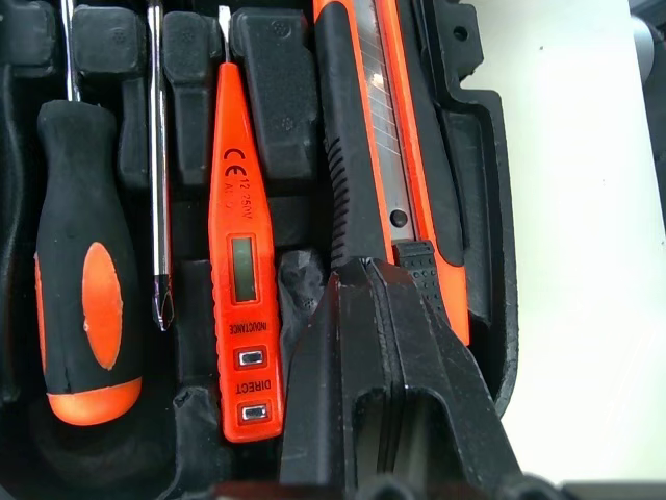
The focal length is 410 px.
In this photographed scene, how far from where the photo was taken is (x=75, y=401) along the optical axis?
0.100 m

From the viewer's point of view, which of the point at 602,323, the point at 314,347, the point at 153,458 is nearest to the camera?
the point at 314,347

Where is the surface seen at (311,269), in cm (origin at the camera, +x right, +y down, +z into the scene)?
(-0.6, 0.5, 11.8)

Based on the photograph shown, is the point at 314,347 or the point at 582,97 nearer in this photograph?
the point at 314,347

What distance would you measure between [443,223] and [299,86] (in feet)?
0.189

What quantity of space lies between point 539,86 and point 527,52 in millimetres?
15

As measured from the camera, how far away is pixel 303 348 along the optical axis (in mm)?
67

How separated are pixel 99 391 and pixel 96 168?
0.058 meters

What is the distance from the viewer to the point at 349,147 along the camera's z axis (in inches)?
4.37

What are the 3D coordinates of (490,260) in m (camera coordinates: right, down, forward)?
(0.046, 0.002, 0.120)

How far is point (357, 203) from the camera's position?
109 millimetres

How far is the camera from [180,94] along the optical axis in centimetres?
11.5

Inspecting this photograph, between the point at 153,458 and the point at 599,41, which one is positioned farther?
the point at 599,41

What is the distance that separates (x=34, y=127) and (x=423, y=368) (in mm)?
118

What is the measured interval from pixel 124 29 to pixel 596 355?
190 millimetres

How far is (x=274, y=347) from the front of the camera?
0.111 metres

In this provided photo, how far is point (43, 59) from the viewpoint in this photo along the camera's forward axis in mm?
110

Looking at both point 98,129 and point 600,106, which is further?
point 600,106

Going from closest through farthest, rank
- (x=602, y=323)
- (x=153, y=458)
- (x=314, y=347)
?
(x=314, y=347) < (x=153, y=458) < (x=602, y=323)

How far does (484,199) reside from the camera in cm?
12.3

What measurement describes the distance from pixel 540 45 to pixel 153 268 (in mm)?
167

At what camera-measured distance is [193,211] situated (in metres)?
0.120

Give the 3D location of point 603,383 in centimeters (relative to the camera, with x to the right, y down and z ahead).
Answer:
(10.0, 4.9, 15.1)
